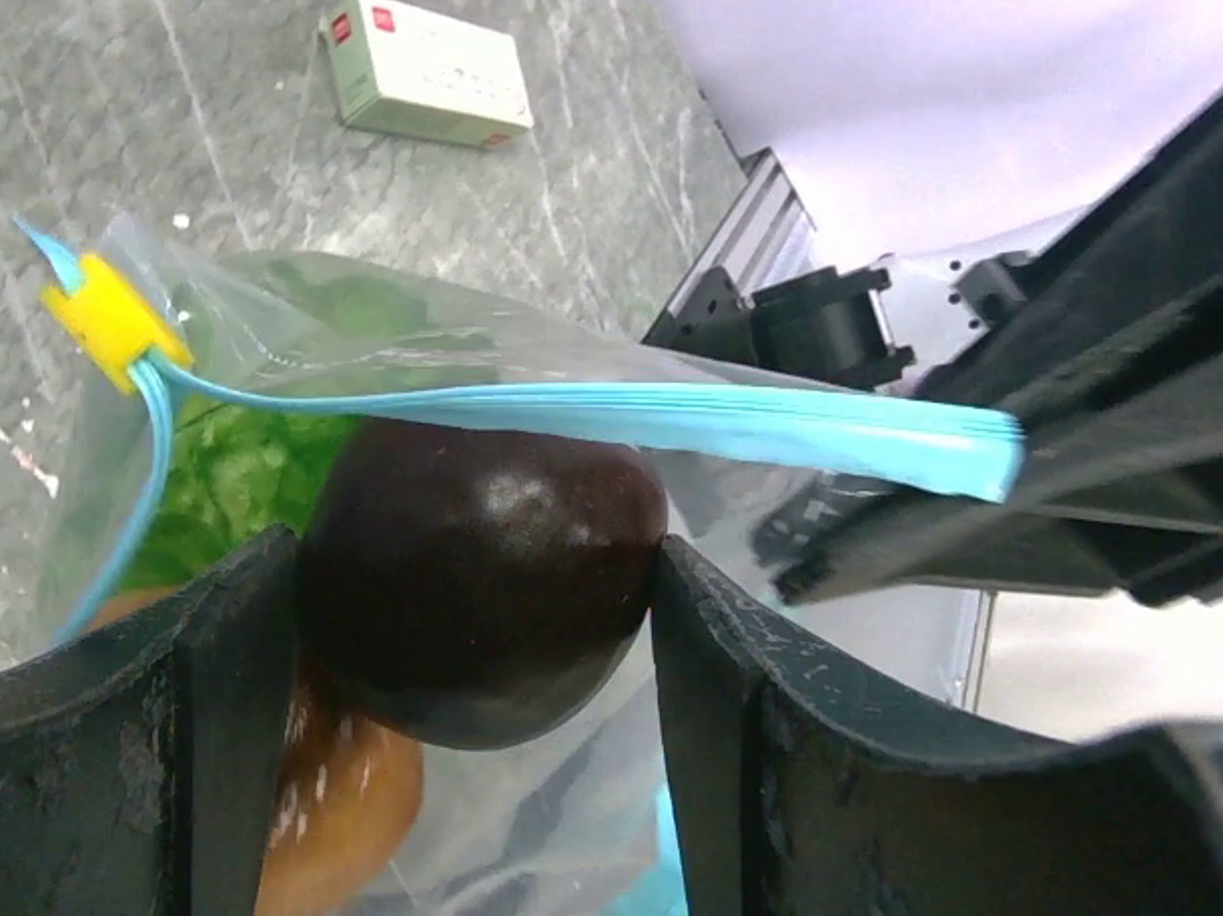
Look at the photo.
How wide is the small white box from the gripper's point of view? 2.5 inches
Say how far the zipper strip at column 570, row 411 is from the dark round fruit at column 480, row 576. 1.1 inches
Who is nearer to the camera, the dark round fruit or the small white box? the dark round fruit
